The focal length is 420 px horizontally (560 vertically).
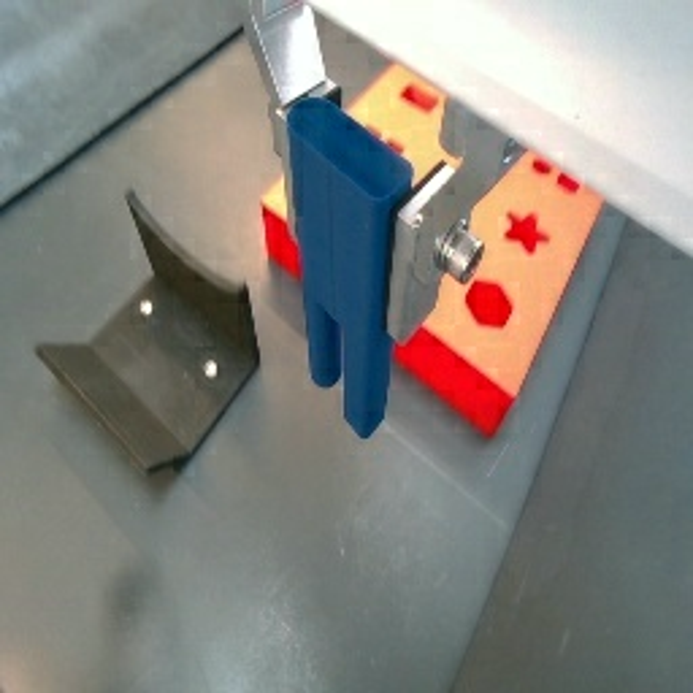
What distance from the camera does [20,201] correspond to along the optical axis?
41.5 cm

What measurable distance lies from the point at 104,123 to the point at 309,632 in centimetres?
44.0

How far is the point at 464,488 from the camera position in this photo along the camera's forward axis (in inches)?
11.88

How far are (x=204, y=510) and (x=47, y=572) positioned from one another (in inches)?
4.00

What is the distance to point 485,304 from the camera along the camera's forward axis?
0.310 m

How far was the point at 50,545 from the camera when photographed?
279mm

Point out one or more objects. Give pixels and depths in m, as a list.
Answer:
- board (466, 326): 0.301 m
- dark holder (158, 339): 0.341 m
- block (342, 258): 0.126 m

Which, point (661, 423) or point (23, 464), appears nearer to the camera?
point (661, 423)

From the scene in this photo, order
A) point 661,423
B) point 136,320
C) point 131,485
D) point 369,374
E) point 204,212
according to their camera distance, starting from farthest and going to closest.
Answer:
point 204,212 > point 136,320 > point 131,485 > point 661,423 > point 369,374

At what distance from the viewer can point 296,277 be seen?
379 mm

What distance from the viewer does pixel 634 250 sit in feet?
1.251

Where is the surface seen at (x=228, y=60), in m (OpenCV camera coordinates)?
(-0.138, -0.270, 0.529)

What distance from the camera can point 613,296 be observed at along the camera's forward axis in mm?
363

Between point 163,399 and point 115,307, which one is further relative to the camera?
point 115,307

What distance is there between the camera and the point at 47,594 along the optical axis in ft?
0.874

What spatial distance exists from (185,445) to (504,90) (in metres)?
0.283

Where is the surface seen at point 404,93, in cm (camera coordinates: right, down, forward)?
(6.6, -19.0, 42.2)

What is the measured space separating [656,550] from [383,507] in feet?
0.509
